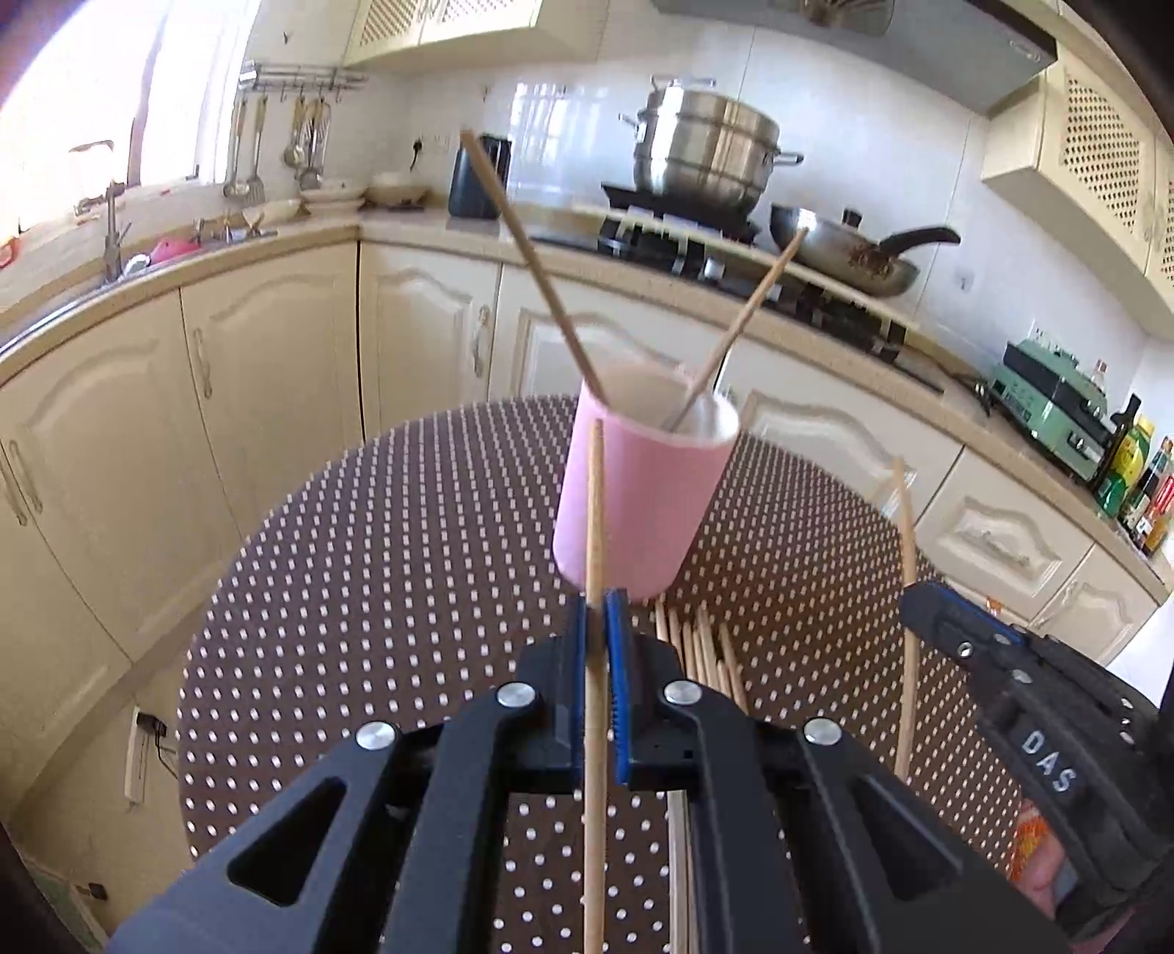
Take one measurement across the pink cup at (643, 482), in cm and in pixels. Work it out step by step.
Actual size ≈ 7.6 cm
Edges: (566, 465), (711, 498)
Apparent size = sqrt((711 - 566)^2 + (498 - 465)^2) = 149 px
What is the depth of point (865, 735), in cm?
19.9
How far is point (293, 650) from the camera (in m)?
0.180
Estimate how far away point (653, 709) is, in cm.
7.7
